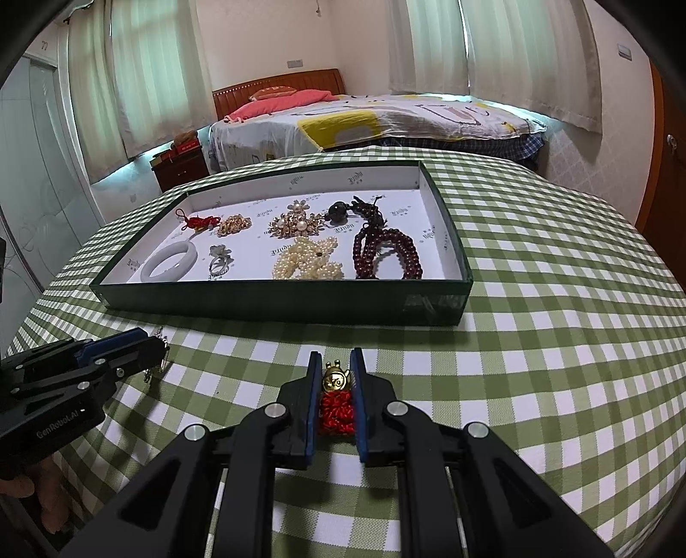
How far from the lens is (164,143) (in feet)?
5.619

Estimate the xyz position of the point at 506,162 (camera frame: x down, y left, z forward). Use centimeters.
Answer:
(-28.5, -37.1, 42.4)

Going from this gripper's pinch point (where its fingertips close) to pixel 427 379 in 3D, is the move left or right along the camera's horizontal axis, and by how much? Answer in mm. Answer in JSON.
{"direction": "right", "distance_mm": 45}

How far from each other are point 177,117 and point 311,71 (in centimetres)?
143.6

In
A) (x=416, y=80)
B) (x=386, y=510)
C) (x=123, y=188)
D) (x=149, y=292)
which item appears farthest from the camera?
(x=123, y=188)

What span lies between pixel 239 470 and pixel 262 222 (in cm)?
25.3

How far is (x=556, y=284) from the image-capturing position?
0.149 meters

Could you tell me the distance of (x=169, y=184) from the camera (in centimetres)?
174.4

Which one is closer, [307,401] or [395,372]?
[307,401]

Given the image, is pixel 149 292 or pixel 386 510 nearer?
pixel 386 510

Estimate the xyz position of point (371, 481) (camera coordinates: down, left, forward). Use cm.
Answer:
(7.8, -1.6, 8.9)

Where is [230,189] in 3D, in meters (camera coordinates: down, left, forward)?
(-0.142, 0.142, 0.318)

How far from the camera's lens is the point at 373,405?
83 mm

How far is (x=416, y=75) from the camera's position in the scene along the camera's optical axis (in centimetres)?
135.9

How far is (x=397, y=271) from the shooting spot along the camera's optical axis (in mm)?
180

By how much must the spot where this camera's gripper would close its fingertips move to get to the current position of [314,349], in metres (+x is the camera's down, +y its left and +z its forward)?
(-0.006, 0.012, 0.016)

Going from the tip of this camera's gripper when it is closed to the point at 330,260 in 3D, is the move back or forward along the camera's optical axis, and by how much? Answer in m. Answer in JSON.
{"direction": "forward", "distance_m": 0.071}

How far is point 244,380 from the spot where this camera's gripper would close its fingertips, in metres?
0.053

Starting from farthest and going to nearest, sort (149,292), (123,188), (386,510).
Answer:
(123,188)
(149,292)
(386,510)

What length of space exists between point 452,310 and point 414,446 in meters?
0.088

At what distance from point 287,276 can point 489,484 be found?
0.170m

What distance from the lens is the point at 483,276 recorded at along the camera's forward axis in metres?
0.168

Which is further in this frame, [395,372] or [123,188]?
[123,188]

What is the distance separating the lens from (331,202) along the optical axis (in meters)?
0.278

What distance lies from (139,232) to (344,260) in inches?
10.17

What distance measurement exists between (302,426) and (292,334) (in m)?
0.083

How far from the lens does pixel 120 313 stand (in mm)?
196
